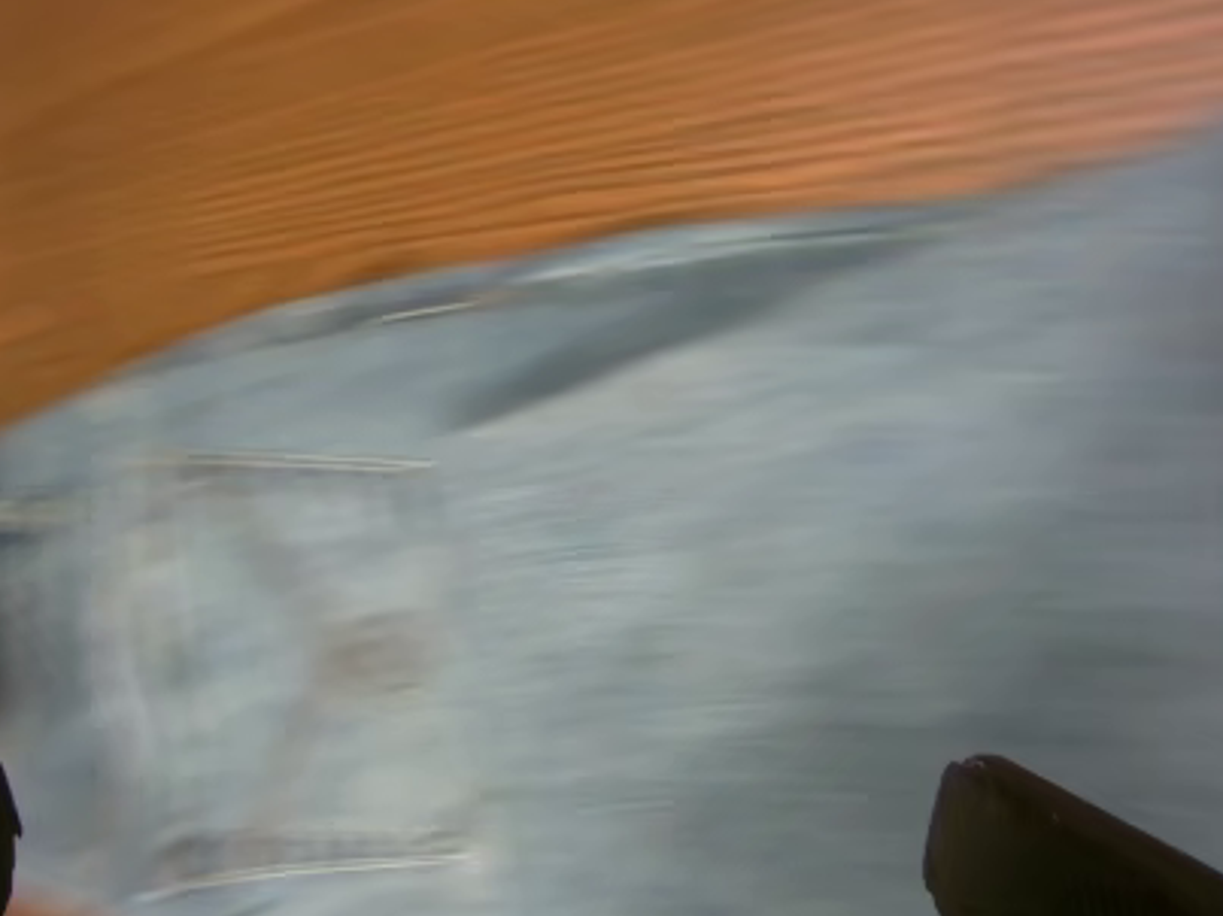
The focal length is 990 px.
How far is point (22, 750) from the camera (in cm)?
35.8
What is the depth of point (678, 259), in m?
0.252
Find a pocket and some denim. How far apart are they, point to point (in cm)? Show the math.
Pocket: pixel (280, 559), depth ≈ 33.1 cm
Denim: pixel (523, 583), depth ≈ 27.8 cm
Difference across the image ≈ 7.9 cm
Depth difference = 33.1 − 27.8 = 5.3 cm
Total distance = √(difference across the image² + depth difference²) = √(7.9² + 5.3²) = 9.5 cm
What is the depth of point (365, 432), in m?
0.314
